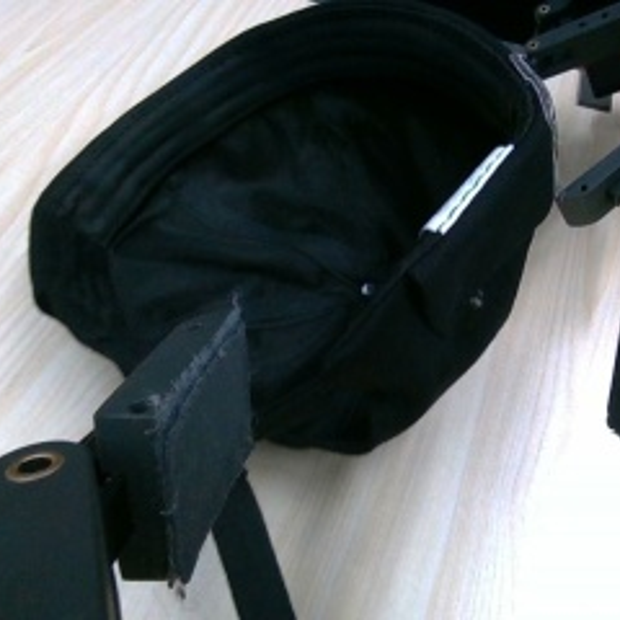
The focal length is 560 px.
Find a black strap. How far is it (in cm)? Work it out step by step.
Location: (259, 590)
Edge pixels: (223, 560), (270, 545)
Apparent size = sqrt((270 - 223)**2 + (560 - 545)**2) = 49 px
Actual size ~ 1.6 cm
Depth = focal length * actual size / apparent size = 560 * 1.6 / 49 = 18.3 cm
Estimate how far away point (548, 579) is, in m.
0.201
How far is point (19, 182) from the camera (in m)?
0.286
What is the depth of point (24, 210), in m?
0.277
